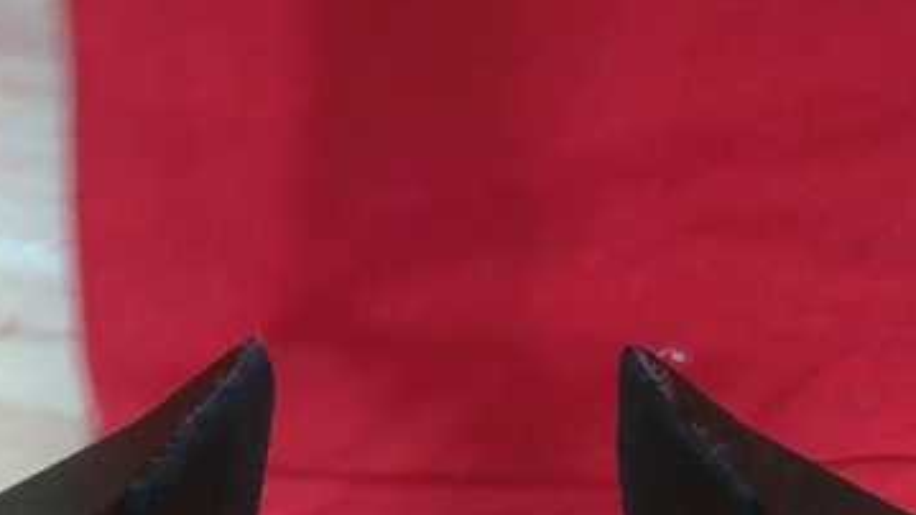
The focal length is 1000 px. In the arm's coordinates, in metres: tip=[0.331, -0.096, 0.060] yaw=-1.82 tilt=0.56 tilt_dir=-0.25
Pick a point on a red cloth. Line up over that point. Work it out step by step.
Red cloth: pixel (458, 118)
Going straight down, the gripper lands at: (444, 284)
Gap right in the image ≈ 0.003 m
Gap up in the image ≈ 0.032 m
Image right, in the arm's axes = (cos(yaw), sin(yaw)) = (cos(-1.82), sin(-1.82)) = (-0.247, -0.969)
Image up, in the arm's axes = (-sin(yaw), cos(yaw)) = (0.969, -0.247)
Move = gap right × image right + gap up × image up = 0.003 × (-0.247, -0.969) + 0.032 × (0.969, -0.247) = (0.030, -0.011) m
New position = tip + move = (0.331, -0.096) + (0.030, -0.011) = (0.361, -0.107) m
Length of the move = √(0.030² + (-0.011)²) = 0.032 m
Lined up before the move (within 0.02 m)? 0.032 ≥ 0.02, so no
